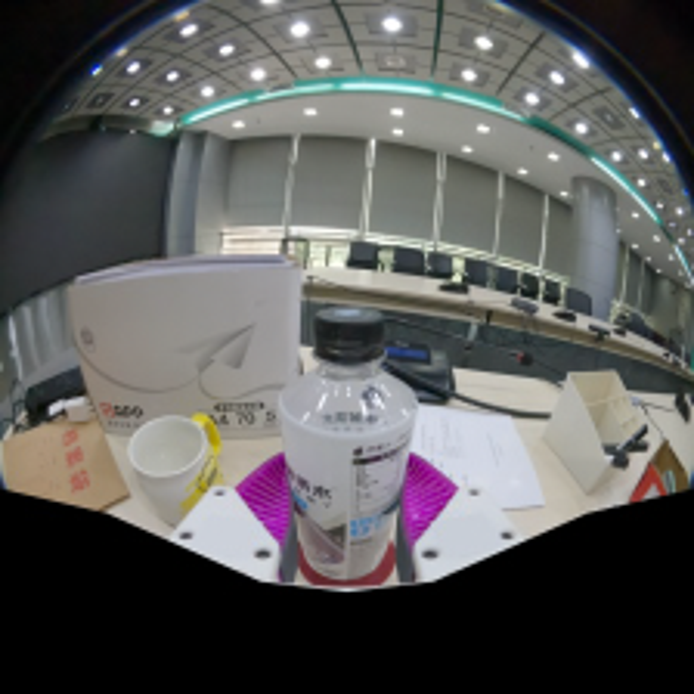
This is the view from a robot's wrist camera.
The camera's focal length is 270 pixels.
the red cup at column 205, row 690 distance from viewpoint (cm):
Not in the image
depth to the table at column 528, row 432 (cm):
37
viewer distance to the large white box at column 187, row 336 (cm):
25
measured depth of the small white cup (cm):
21
